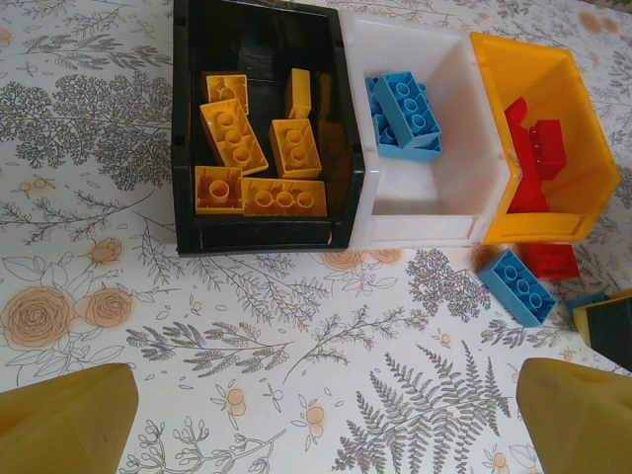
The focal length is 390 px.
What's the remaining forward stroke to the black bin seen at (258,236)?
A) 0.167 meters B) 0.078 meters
A) 0.167 meters
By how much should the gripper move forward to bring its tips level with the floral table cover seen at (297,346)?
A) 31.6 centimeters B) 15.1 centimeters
B) 15.1 centimeters
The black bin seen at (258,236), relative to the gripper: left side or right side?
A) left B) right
A) left
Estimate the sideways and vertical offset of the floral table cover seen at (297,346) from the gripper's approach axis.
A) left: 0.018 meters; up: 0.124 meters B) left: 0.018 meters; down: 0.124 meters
B) left: 0.018 meters; down: 0.124 meters
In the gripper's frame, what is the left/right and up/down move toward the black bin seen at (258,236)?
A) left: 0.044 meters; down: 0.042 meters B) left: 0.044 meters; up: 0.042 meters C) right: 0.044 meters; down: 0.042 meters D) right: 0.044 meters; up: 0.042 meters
A) left: 0.044 meters; down: 0.042 meters
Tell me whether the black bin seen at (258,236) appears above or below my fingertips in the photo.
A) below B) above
B) above
